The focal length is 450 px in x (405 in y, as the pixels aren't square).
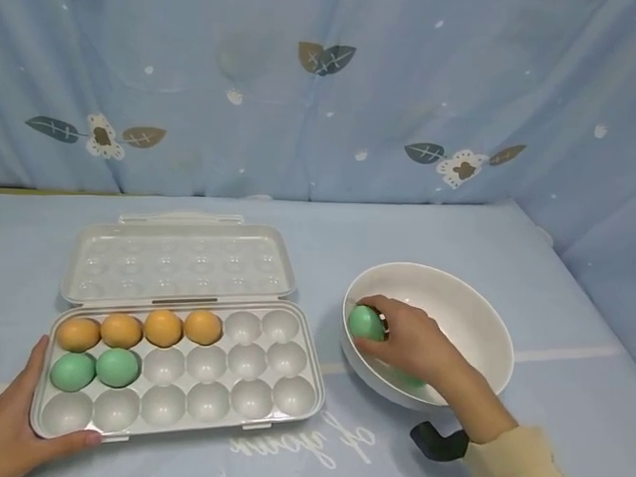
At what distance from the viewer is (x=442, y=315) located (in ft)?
2.044

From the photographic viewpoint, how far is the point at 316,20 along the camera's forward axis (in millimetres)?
522

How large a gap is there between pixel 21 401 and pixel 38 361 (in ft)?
0.151

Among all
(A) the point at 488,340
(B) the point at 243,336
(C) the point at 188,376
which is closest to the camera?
(C) the point at 188,376

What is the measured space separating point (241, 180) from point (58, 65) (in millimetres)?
325

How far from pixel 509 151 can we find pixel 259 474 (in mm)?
668

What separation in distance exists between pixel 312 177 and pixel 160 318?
0.374 metres

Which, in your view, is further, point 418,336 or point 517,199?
point 517,199

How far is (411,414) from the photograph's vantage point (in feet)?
1.861

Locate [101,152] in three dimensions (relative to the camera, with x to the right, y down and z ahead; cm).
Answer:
(-33.0, -14.4, 64.2)

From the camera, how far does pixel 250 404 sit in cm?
50.9

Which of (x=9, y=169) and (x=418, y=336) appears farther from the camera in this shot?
(x=9, y=169)

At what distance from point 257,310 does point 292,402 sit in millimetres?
130

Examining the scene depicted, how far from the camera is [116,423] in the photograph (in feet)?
1.518

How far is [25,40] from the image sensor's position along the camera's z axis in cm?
46.9

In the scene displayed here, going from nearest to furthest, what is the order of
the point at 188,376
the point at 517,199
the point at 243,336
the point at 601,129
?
the point at 188,376 < the point at 243,336 < the point at 601,129 < the point at 517,199

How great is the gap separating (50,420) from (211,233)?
336mm

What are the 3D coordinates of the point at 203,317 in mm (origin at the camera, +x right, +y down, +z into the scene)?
(-141, 108, 544)

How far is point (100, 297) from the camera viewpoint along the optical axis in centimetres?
54.4

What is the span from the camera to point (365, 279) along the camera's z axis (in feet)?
1.993

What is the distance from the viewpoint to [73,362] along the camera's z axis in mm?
458

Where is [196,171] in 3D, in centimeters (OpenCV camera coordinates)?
(-19.5, -11.8, 69.7)
